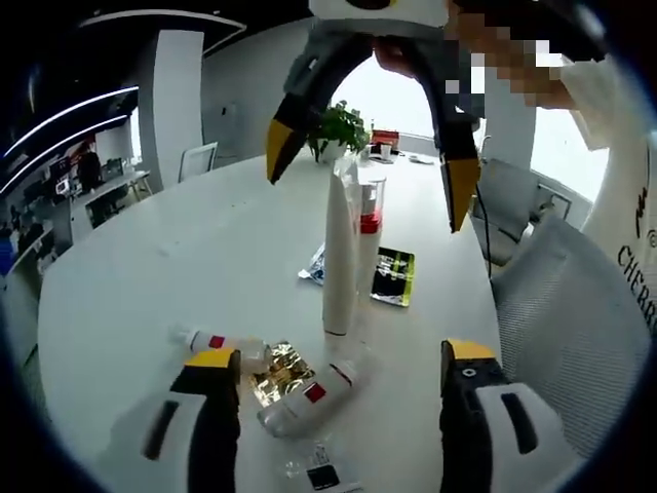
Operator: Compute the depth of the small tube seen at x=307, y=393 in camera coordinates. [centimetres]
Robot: Roughly 14.4 cm.
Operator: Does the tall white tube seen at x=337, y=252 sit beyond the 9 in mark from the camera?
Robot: No.
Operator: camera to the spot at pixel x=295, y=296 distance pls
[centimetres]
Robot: The camera is 27.8 cm from the spot at pixel x=295, y=296.
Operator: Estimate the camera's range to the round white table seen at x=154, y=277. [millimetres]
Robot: I'd estimate 284 mm.
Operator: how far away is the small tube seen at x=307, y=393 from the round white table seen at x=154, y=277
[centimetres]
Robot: Somewhere around 33.3 cm.
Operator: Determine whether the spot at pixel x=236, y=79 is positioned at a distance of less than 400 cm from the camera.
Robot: Yes.
